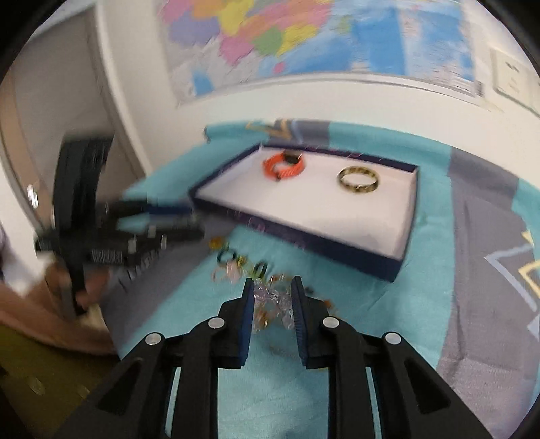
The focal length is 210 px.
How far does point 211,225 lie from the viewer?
272mm

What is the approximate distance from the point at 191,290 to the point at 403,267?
0.213 metres

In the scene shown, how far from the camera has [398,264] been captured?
141 millimetres

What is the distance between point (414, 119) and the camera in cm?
27.1

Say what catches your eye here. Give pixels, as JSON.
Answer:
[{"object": "clear beads", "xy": [273, 300]}]

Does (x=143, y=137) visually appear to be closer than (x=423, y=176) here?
No

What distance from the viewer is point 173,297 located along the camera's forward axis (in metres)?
0.195

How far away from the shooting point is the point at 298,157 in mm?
321

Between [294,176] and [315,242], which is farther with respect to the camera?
[294,176]

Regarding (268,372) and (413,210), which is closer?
(268,372)

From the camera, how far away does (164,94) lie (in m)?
0.659

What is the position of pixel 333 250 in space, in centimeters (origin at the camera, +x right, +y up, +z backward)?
(5.6, -1.5, -17.9)

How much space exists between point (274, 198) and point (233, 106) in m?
0.415

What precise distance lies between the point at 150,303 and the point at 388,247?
261 millimetres

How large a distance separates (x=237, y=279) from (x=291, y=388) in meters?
0.115

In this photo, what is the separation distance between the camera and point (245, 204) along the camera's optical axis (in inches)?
11.21

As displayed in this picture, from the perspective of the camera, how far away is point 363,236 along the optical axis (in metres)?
0.203

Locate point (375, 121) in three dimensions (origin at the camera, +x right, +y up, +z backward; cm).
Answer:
(20.4, 21.9, -32.6)
